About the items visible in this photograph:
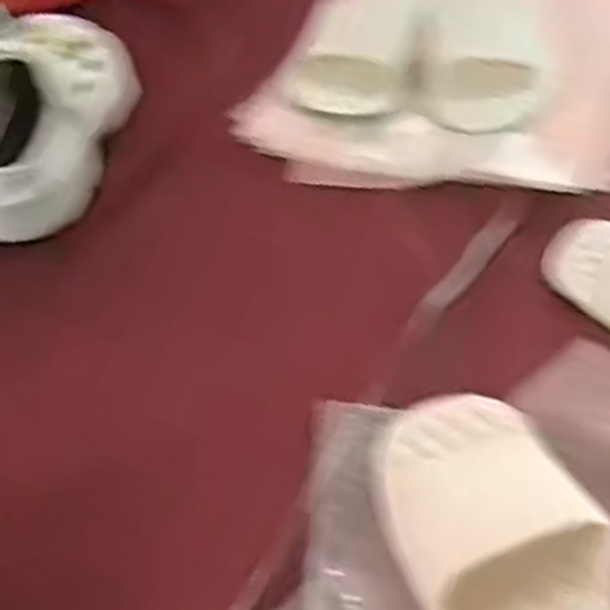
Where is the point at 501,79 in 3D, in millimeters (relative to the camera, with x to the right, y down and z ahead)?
(169, -195, 857)

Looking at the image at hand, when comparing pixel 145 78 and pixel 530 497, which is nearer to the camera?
pixel 530 497

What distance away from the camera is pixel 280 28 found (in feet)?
3.468

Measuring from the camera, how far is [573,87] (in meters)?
0.848

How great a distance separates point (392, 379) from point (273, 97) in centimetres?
30.3

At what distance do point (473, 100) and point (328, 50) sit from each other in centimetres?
14.3

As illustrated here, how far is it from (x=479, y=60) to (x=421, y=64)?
0.053m

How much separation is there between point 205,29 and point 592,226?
0.506 metres

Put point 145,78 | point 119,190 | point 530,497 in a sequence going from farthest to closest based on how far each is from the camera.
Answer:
point 145,78
point 119,190
point 530,497

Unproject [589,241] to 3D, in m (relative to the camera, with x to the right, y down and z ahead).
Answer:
(0.209, -0.048, 0.739)

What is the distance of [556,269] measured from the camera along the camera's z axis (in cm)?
74.1

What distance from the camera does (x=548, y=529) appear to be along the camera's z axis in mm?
566

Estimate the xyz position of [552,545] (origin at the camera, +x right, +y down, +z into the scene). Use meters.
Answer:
(0.135, 0.130, 0.560)

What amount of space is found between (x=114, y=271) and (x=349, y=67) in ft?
0.915

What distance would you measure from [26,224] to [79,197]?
50 mm

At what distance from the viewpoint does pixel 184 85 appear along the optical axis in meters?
0.990

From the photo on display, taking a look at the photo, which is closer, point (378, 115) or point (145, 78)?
point (378, 115)

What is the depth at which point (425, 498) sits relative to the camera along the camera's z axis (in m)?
0.589

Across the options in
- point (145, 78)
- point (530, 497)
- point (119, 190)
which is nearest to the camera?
point (530, 497)

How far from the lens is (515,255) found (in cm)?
74.7

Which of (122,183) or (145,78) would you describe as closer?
(122,183)

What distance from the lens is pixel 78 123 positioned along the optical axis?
815mm

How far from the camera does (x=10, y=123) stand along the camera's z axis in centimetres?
83.3
